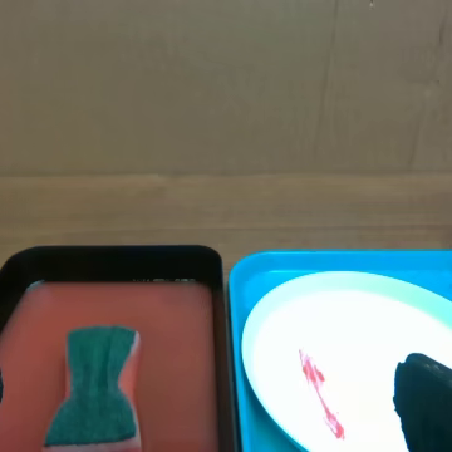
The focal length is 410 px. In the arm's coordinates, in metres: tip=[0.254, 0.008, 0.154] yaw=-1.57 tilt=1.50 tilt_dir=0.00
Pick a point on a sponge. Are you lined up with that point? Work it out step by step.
Sponge: pixel (93, 426)
Where the gripper would land if it went straight down: below the picture
Offset right in the picture ≈ -0.060 m
Offset up in the picture ≈ 0.076 m
Picture right, in the arm's axes = (cos(yaw), sin(yaw)) = (cos(-1.57), sin(-1.57)) = (0.001, -1.000)
Picture up, in the arm's axes = (-sin(yaw), cos(yaw)) = (1.000, 0.001)
Move = offset right * picture right + offset up * picture up = -0.060 * (0.001, -1.000) + 0.076 * (1.000, 0.001) = (0.076, 0.060) m
Goal = tip + move = (0.254, 0.008) + (0.076, 0.060) = (0.330, 0.068) m
Distance to move = sqrt(0.076^2 + 0.060^2) = 0.097 m
Lined up (within 0.02 m)? 0.097 >= 0.02, so no
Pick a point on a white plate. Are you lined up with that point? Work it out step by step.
White plate: pixel (350, 319)
Where the gripper would land if it went straight down: below the picture
Offset right in the picture ≈ 0.123 m
Offset up in the picture ≈ 0.186 m
Picture right, in the arm's axes = (cos(yaw), sin(yaw)) = (cos(-1.57), sin(-1.57)) = (0.001, -1.000)
Picture up, in the arm's axes = (-sin(yaw), cos(yaw)) = (1.000, 0.001)
Move = offset right * picture right + offset up * picture up = 0.123 * (0.001, -1.000) + 0.186 * (1.000, 0.001) = (0.186, -0.123) m
Goal = tip + move = (0.254, 0.008) + (0.186, -0.123) = (0.440, -0.115) m
Distance to move = sqrt(0.186^2 + (-0.123)^2) = 0.223 m
Lined up (within 0.02 m)? 0.223 >= 0.02, so no
